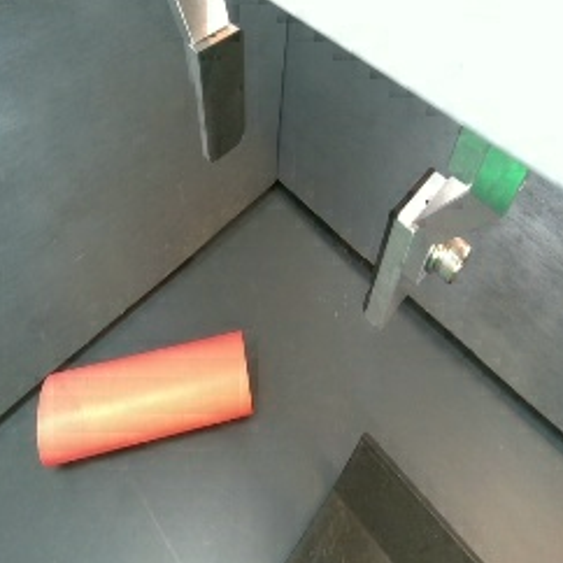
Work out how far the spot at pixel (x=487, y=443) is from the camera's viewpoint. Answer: 11.3 in from the camera.
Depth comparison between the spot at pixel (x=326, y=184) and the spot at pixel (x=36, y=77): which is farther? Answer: The spot at pixel (x=326, y=184) is the farther one.
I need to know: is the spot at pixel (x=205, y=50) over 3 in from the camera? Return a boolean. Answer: true
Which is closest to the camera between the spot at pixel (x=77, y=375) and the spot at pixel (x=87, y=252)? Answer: Should be the spot at pixel (x=77, y=375).
